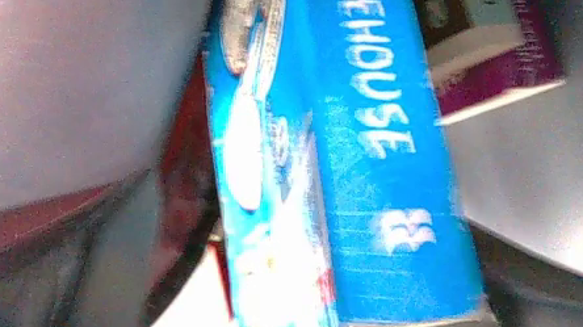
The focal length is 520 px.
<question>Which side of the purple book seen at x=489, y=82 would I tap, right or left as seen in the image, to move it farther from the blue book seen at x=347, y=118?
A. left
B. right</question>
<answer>A</answer>
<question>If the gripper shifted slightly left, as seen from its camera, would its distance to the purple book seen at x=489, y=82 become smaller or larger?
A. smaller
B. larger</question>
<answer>B</answer>
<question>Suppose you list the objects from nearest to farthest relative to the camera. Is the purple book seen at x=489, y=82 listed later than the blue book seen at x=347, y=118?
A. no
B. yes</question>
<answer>B</answer>
